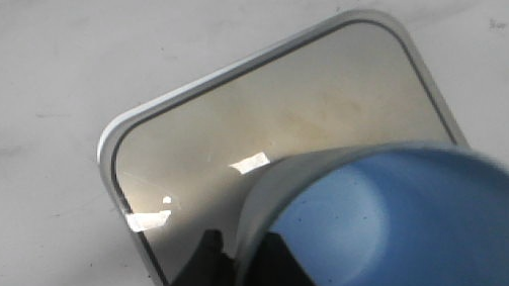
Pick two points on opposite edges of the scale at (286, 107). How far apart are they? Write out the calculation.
Physical span ≈ 14.0 cm
Edges: (120, 211), (426, 68)
Span in the image = √((426 - 120)² + (211 - 68)²) = 338 px
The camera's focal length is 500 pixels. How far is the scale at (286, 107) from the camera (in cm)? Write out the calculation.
Depth = focal length × physical span / span in the image = 500 × 14.0 / 338 = 20.7 cm
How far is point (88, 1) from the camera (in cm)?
23.9
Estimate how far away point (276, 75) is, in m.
0.20
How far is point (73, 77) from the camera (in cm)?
23.5
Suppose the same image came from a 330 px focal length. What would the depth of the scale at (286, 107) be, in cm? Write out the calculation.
Depth = focal length × physical span / span in the image = 330 × 14.0 / 338 = 13.7 cm
